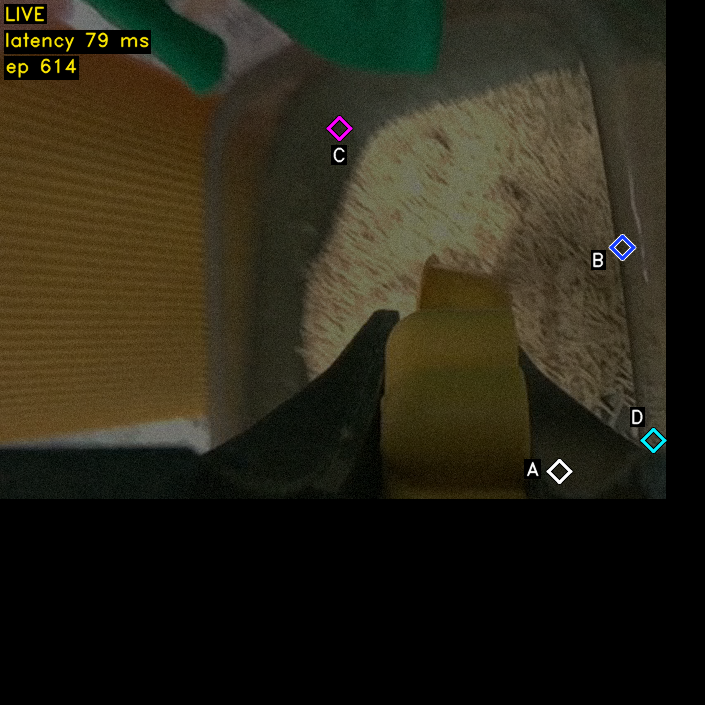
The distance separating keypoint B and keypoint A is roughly 14.5 centimetres.
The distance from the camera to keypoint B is 19.9 centimetres.
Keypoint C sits 40.1 centimetres from the camera.
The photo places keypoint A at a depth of 7.0 centimetres.
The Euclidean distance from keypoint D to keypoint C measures 25.4 centimetres.
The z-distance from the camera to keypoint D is 19.6 centimetres.
